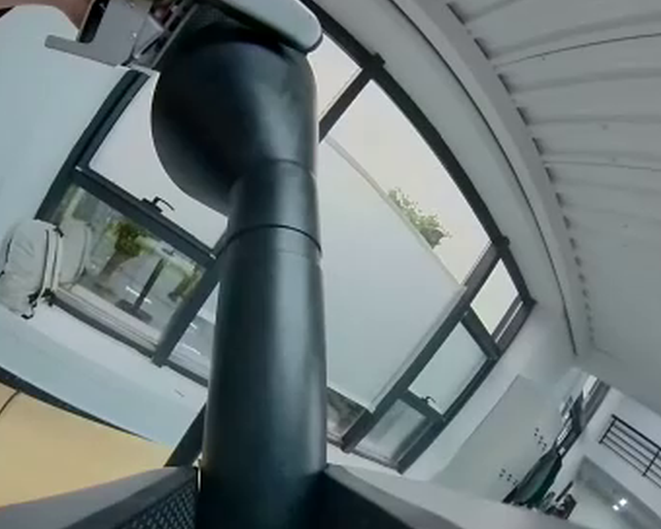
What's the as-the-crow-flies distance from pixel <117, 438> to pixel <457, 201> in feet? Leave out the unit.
8
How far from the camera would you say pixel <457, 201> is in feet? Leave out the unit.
7
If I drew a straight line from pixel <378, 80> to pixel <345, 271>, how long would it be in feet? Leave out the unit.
4
